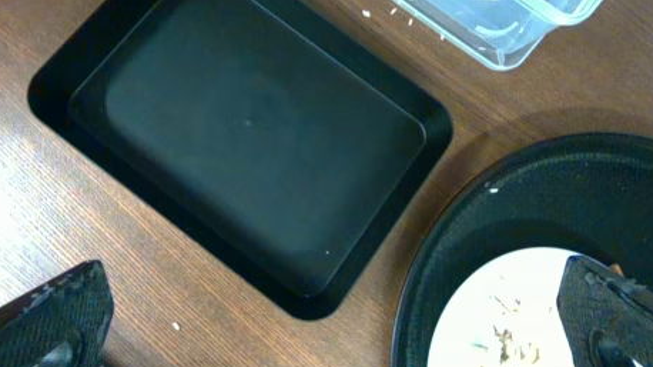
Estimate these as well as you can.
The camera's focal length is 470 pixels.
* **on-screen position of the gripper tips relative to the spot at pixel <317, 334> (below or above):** above
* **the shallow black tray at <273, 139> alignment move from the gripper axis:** 53 mm left, then 107 mm down
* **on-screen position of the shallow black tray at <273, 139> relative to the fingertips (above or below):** above
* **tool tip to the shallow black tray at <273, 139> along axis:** 258 mm
